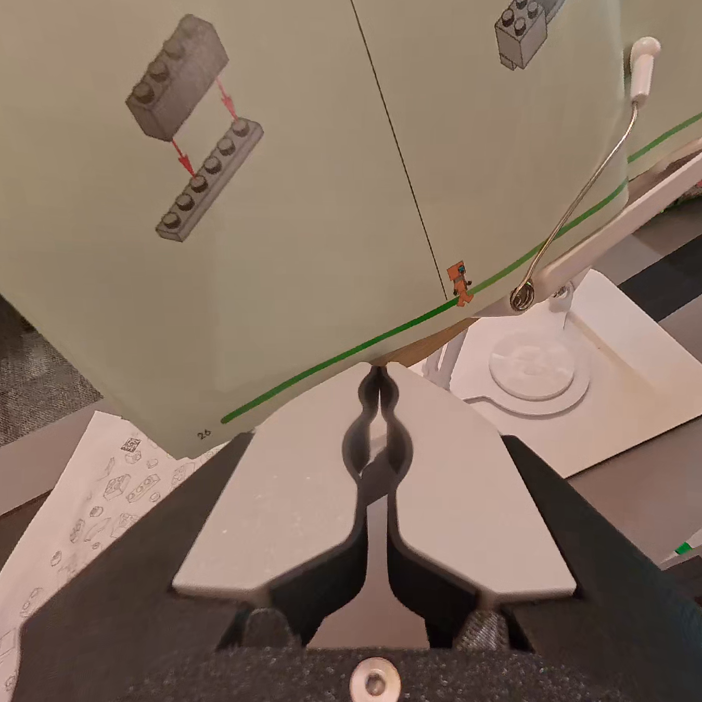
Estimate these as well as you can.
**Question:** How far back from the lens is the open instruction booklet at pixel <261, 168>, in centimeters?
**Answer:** About 10.5 centimeters

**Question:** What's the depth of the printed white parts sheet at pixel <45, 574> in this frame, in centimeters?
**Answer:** About 26.7 centimeters

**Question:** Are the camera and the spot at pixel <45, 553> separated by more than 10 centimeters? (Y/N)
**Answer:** Y

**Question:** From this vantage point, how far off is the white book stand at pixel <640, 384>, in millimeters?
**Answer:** About 291 millimeters

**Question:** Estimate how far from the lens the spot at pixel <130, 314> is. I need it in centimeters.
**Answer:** About 11.0 centimeters

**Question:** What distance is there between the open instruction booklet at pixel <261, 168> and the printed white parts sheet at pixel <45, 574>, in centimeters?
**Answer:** About 30.0 centimeters

